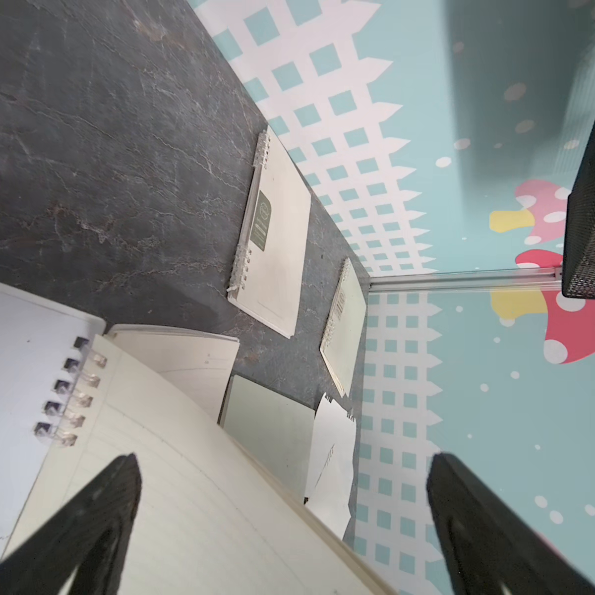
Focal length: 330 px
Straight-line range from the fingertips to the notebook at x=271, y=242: 33.1 cm.
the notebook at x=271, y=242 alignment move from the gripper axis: Left 0.7 cm and down 4.9 cm.
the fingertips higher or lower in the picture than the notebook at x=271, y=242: Lower.
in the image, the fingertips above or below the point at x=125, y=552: Above.
